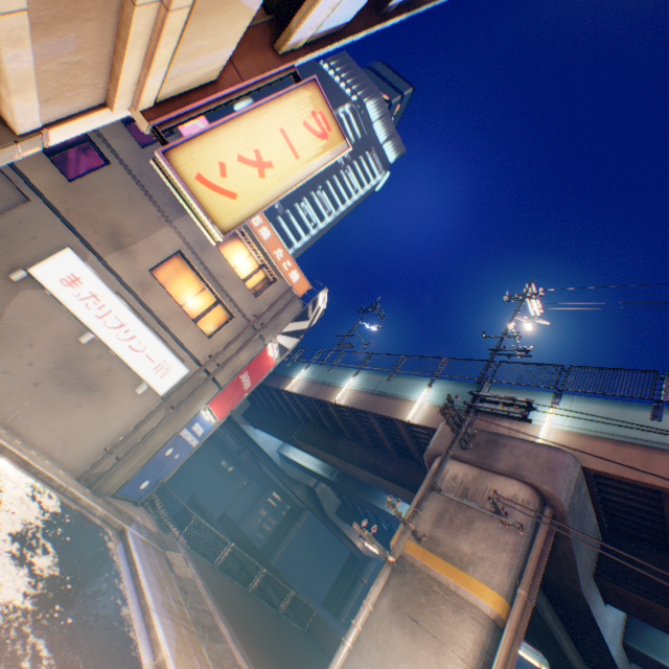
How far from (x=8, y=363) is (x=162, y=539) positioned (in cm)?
836

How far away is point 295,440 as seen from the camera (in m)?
24.2

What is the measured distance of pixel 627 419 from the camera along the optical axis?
32.1 feet

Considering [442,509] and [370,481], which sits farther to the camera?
[370,481]

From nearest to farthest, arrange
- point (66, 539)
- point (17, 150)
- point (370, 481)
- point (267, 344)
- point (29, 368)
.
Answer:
point (17, 150) < point (66, 539) < point (29, 368) < point (267, 344) < point (370, 481)

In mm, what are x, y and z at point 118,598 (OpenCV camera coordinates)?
(-5059, 6186, 7840)

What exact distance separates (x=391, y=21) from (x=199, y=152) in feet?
19.7

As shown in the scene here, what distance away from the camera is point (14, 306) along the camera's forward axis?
433 inches

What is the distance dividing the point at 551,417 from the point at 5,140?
13.9 meters

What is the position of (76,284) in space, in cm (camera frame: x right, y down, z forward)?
(-911, -176, 1183)

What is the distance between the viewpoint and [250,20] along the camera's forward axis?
395 centimetres

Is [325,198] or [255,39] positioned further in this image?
[325,198]

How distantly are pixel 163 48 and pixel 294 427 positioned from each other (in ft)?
76.7

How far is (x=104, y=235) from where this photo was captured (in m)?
12.5

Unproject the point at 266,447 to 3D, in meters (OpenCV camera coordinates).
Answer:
(-6.57, 10.88, 32.09)

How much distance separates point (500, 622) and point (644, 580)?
17.5 ft

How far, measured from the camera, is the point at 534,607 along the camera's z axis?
36.8 ft

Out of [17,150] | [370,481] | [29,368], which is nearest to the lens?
[17,150]

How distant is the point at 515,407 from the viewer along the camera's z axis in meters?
8.88

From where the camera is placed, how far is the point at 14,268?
1099 centimetres

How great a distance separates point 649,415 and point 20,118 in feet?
47.2

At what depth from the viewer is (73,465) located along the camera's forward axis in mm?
11969

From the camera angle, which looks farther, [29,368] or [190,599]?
[29,368]
